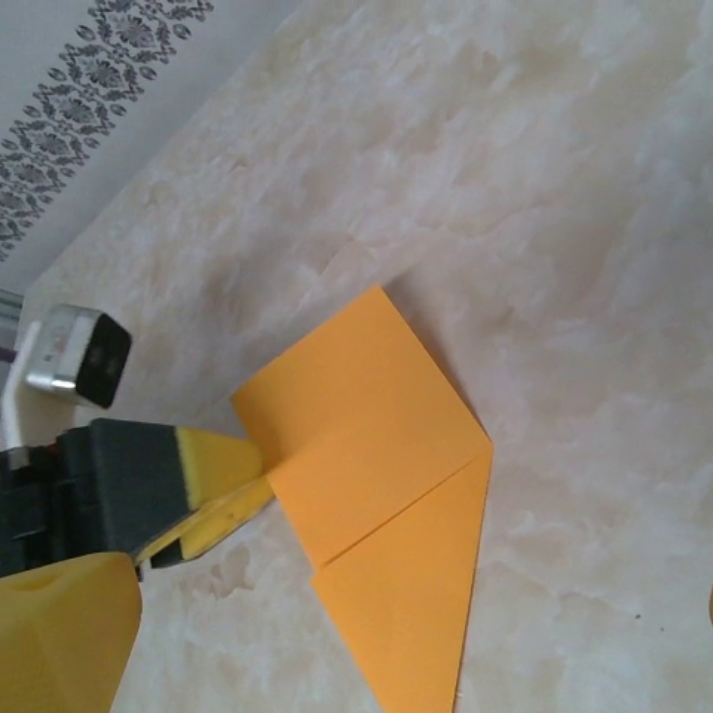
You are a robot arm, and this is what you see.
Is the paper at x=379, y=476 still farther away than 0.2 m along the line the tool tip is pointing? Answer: No.
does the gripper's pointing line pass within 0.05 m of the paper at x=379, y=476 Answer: No.
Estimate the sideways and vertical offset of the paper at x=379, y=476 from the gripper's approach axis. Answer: 0.020 m left, 0.085 m down.
